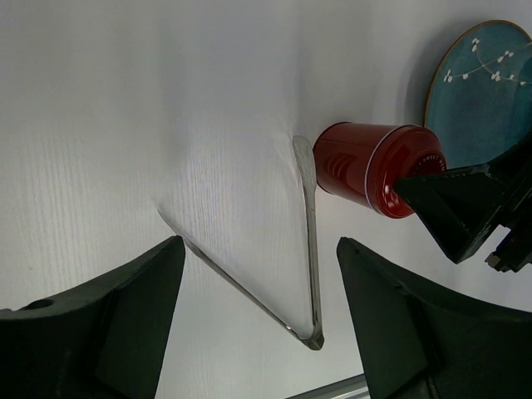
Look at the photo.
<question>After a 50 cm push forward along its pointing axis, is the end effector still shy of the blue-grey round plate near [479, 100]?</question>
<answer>No.</answer>
